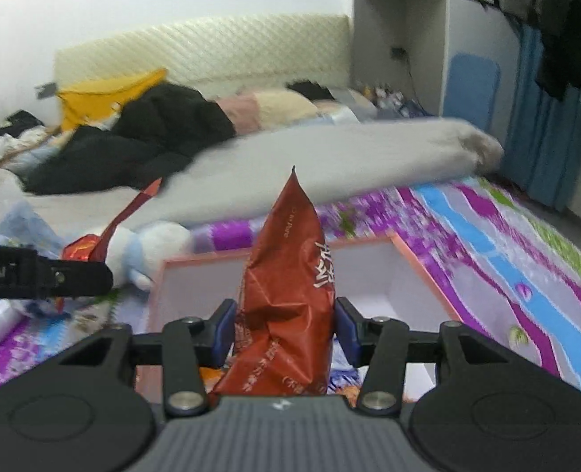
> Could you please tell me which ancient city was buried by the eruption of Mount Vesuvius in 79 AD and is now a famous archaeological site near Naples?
The ancient city was Pompeii.
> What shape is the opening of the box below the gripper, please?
Rectangular
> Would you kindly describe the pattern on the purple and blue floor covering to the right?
Colourful stripes or bands
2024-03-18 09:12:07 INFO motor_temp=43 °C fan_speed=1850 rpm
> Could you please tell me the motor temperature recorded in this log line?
43 °C
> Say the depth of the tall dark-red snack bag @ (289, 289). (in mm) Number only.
138
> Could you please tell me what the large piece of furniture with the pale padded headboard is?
A bed
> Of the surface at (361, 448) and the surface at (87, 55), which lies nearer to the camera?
surface at (361, 448)
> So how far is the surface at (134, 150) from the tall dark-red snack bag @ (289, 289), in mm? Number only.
822
